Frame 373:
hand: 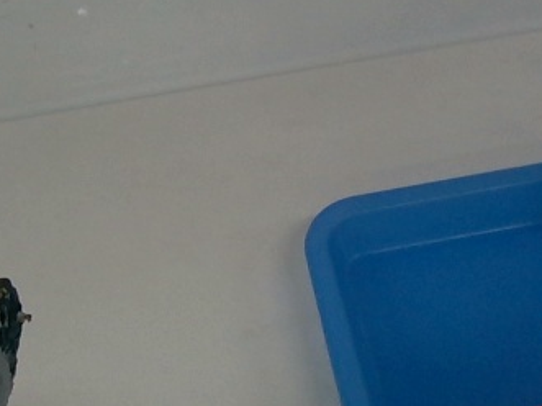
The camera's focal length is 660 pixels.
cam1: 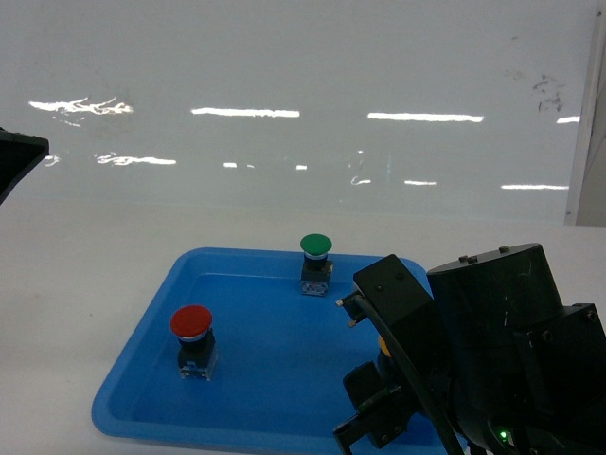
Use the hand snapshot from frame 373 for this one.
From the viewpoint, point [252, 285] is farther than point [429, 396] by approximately 54 mm.
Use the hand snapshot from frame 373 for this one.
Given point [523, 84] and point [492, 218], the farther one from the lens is point [523, 84].
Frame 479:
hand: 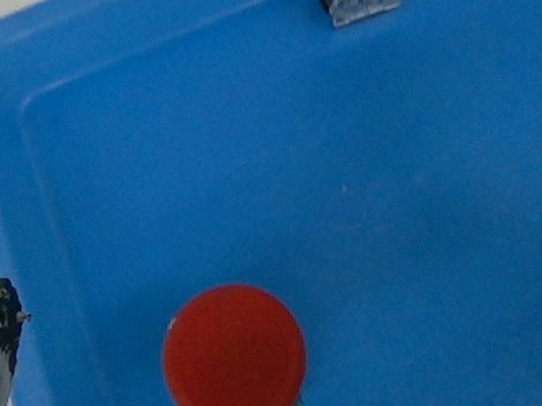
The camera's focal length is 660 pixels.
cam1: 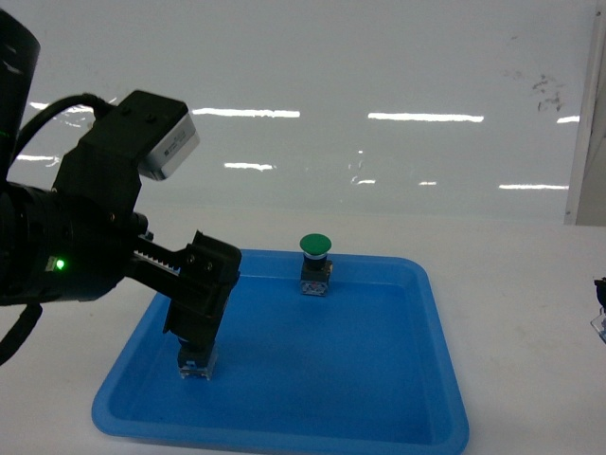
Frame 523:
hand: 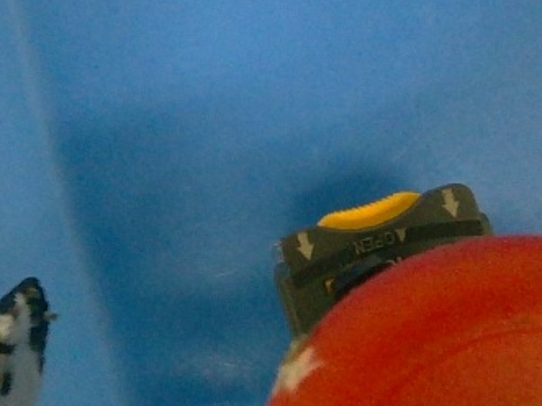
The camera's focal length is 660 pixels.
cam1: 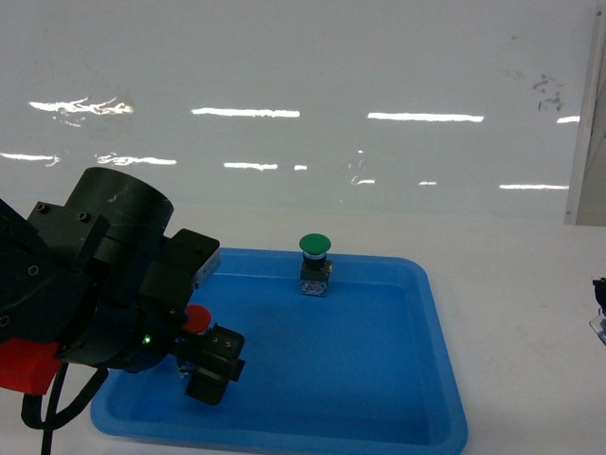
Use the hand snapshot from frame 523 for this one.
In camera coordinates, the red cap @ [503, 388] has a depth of 61 mm.
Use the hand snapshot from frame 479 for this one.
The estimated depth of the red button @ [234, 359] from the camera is 177 mm.
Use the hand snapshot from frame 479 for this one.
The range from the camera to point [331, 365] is 246 mm.
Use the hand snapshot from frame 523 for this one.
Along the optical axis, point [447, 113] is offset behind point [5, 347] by 38 mm.
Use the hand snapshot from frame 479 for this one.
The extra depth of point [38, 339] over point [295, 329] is 47 mm.
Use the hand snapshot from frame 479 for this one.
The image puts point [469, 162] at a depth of 269 mm.
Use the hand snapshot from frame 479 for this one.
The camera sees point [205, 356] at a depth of 177 mm.
